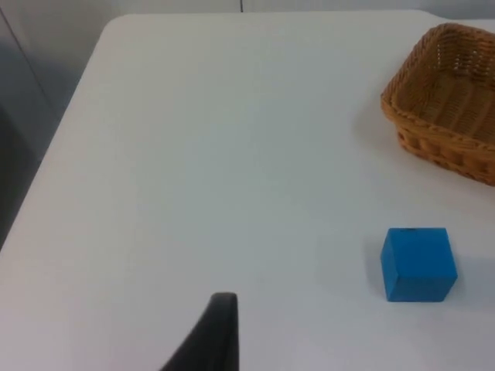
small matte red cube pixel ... No small matte red cube visible
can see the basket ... Yes
